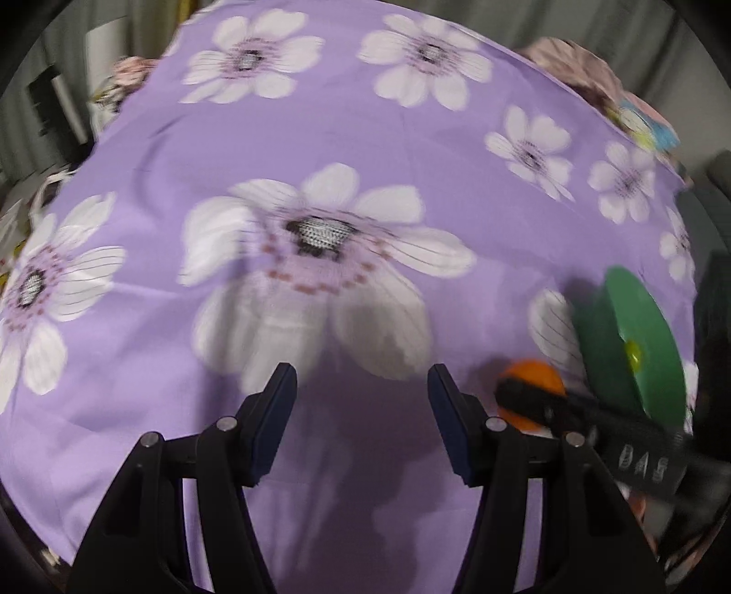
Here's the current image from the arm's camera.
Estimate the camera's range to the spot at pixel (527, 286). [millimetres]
221mm.
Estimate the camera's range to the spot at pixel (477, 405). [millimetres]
88mm.
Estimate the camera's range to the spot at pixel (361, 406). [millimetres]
163mm.
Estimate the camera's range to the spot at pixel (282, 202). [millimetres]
223mm.
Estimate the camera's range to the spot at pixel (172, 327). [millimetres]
144mm.
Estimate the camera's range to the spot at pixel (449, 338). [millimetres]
202mm.
